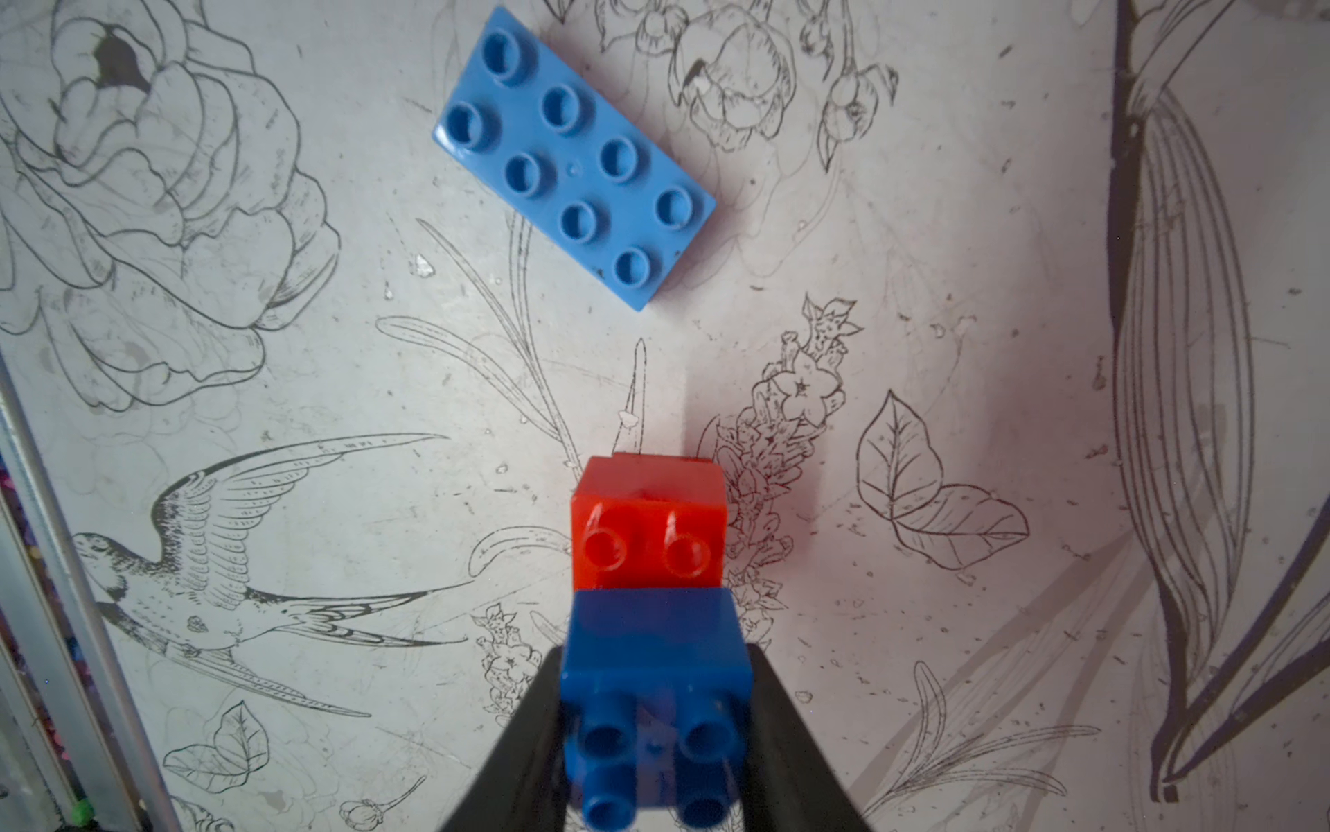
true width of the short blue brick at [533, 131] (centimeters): 3.1
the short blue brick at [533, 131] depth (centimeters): 11.0
